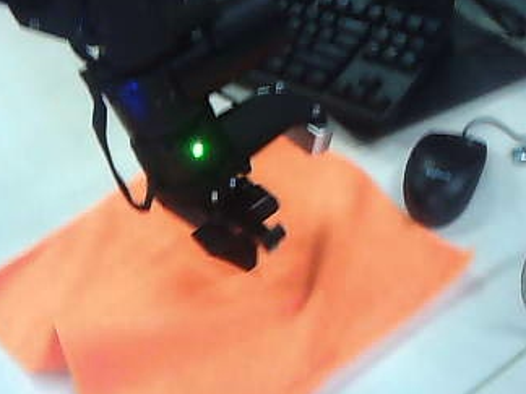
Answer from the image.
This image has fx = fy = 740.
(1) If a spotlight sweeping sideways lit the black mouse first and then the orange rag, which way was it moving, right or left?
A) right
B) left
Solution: B) left
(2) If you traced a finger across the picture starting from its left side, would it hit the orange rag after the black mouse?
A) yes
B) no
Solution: B) no
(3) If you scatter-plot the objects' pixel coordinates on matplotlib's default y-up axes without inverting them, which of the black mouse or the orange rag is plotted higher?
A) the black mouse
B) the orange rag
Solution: B) the orange rag
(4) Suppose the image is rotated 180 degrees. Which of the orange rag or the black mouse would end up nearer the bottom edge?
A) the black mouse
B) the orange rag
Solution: A) the black mouse
